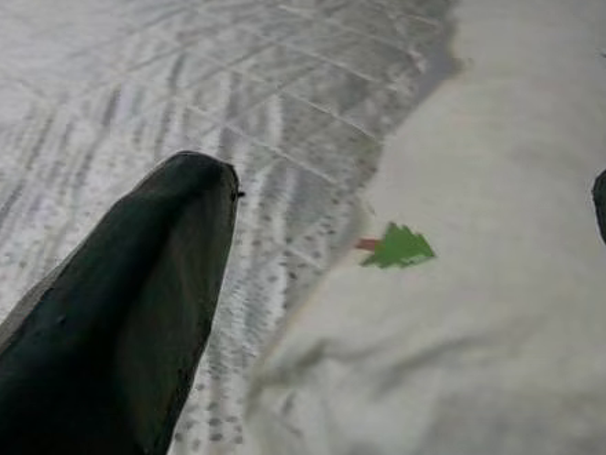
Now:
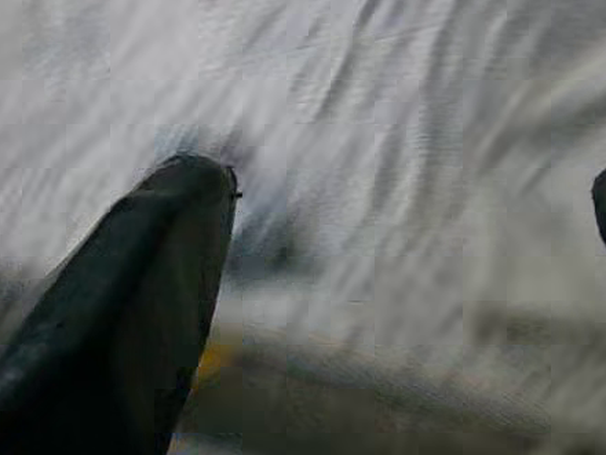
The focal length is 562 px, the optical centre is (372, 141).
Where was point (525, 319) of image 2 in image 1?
out of view
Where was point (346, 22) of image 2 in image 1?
hidden
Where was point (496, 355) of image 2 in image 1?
out of view
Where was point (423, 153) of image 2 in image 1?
[212, 378]
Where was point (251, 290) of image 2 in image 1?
out of view
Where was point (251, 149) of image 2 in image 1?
hidden
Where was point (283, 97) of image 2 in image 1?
hidden
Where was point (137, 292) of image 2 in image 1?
on the gripper
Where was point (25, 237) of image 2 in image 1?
out of view
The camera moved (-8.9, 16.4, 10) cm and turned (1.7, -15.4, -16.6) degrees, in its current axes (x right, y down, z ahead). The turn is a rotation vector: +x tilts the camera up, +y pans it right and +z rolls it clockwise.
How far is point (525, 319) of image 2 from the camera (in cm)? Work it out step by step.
In image 1: out of view, so can't triangulate
Depth ≈ 25.5 cm
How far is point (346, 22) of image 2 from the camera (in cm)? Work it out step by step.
In image 1: hidden, so can't triangulate
Depth ≈ 49.2 cm
